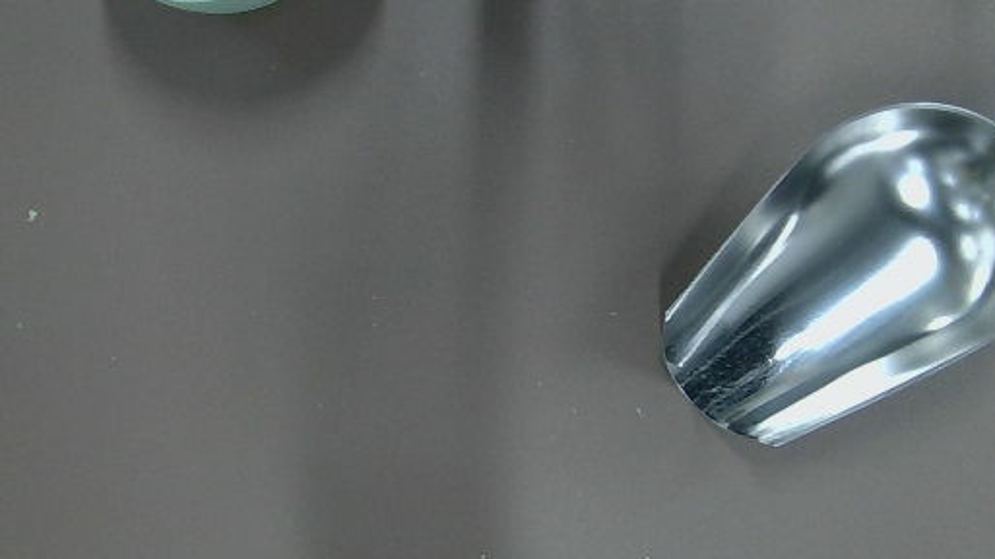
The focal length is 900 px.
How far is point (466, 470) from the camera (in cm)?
39.5
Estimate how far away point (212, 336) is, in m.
0.412
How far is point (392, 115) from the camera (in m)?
0.401
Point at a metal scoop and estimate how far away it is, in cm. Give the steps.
Pixel: (902, 245)
Opposite edges: (819, 143), (930, 371)
Size in pixels = √((930 - 819)² + (371 - 143)²) = 254 px
Real size ≈ 9.8 cm
Distance = focal length × real size / size in pixels = 900 × 9.8 / 254 = 34.7 cm
